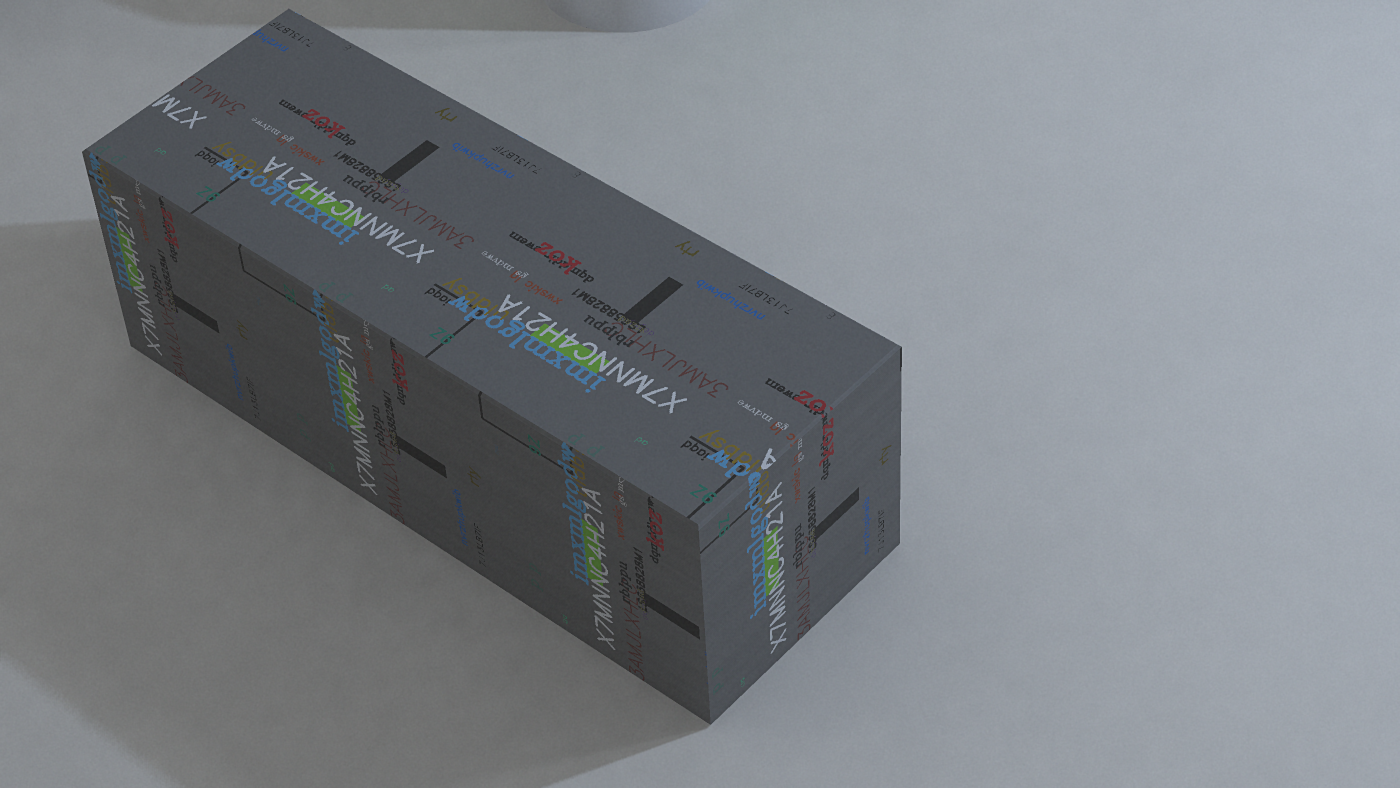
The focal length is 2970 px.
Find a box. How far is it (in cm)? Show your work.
Position in the image: (507, 356)
Endpoints: (148, 106), (866, 575)
Apparent size = √((866 - 148)² + (575 - 106)²) = 858 px
Actual size ≈ 22.2 cm
Depth = focal length · actual size / apparent size = 2970 · 22.2 / 858 = 76.8 cm
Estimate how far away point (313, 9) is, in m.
0.914
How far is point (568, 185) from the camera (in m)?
0.745
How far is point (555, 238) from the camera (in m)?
0.731
